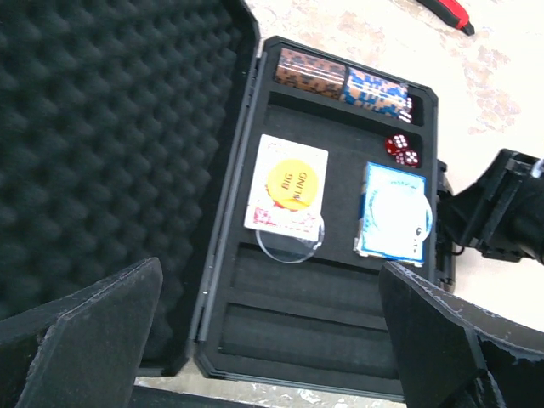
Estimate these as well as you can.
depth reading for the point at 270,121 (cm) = 35.9
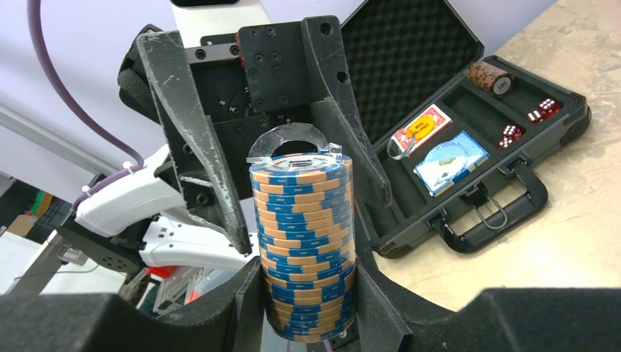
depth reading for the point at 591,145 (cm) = 39.3
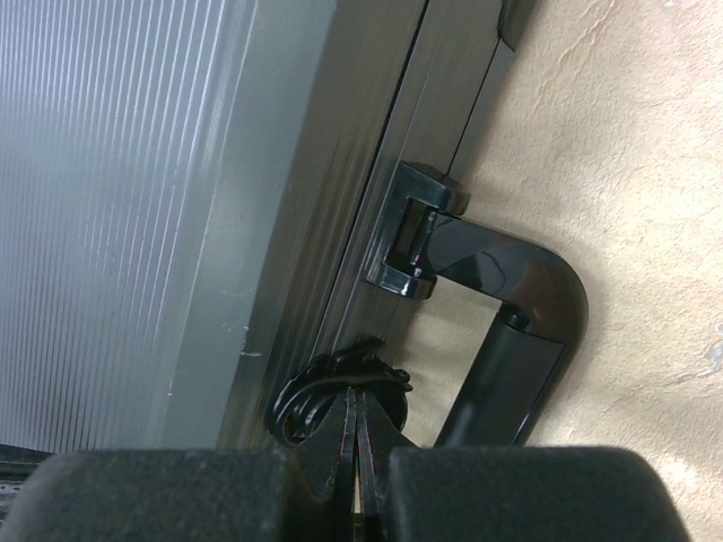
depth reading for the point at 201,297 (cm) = 11.7
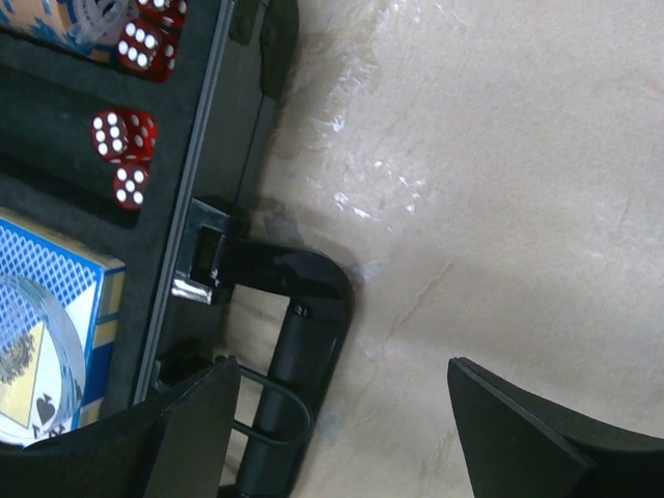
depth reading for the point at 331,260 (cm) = 17.5
